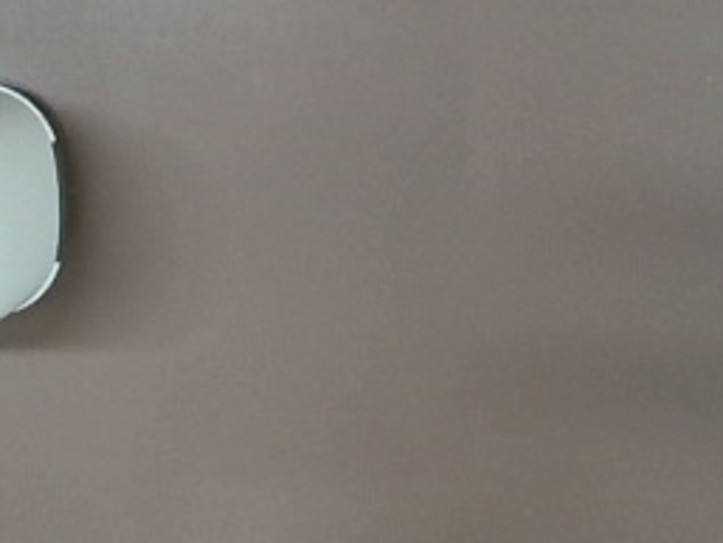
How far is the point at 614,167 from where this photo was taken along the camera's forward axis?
62.8cm

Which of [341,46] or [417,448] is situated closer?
[341,46]

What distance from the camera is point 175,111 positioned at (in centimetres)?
63.0

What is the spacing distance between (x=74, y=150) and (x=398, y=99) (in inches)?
7.52

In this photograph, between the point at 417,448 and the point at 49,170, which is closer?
the point at 49,170

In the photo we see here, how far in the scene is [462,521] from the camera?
674 mm

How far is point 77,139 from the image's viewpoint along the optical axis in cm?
63.5

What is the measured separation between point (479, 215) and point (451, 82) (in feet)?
0.257

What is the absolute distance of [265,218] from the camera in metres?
0.641

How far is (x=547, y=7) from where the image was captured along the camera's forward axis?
0.611 meters

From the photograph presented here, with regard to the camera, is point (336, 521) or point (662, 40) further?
point (336, 521)

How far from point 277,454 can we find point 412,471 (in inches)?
3.27

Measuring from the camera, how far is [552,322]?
2.124 ft

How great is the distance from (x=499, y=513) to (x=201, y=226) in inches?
9.92

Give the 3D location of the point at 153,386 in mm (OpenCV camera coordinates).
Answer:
(-126, 70, 664)

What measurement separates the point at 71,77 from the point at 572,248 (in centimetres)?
30.7

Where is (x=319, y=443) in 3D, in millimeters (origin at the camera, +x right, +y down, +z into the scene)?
(-26, 104, 667)

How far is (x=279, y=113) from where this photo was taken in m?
0.628

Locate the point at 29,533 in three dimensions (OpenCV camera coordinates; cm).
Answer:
(-20.8, 16.4, 68.6)

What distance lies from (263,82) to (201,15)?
2.03 inches

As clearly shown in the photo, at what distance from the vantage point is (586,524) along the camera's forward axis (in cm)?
67.2
